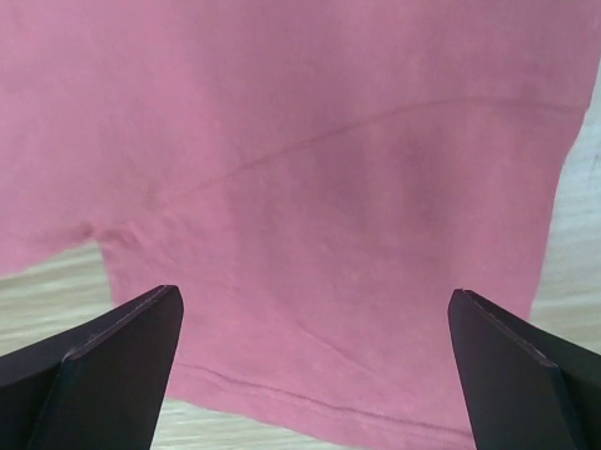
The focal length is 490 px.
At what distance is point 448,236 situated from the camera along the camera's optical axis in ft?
0.67

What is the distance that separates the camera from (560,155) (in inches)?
7.23

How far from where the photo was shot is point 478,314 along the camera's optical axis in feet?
0.41

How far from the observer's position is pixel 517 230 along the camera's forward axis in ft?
0.64

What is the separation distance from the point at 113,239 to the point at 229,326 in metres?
0.07

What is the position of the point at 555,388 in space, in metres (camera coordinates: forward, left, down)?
(0.081, -0.044, 0.028)

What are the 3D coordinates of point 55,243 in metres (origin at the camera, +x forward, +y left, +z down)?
(0.253, 0.124, 0.009)

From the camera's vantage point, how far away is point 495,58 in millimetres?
180

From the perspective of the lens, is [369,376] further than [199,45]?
Yes

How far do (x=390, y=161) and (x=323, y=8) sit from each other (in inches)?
2.54

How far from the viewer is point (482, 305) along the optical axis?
0.13 metres

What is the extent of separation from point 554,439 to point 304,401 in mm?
176

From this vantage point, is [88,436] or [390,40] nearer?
[88,436]

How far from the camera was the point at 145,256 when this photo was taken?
0.795ft

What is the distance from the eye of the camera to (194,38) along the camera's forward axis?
206 millimetres

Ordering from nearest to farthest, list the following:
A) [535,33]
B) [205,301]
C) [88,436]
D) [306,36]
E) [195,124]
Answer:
1. [88,436]
2. [535,33]
3. [306,36]
4. [195,124]
5. [205,301]

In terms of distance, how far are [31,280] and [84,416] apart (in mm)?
201

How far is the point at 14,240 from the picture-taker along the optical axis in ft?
0.84

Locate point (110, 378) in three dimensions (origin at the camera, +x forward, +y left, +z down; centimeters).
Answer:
(10.3, 4.0, 3.2)

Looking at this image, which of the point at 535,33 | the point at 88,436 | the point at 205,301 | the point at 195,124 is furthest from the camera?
the point at 205,301

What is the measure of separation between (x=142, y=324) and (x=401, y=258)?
0.12m

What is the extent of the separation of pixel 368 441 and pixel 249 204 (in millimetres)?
134

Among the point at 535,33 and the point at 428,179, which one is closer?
the point at 535,33
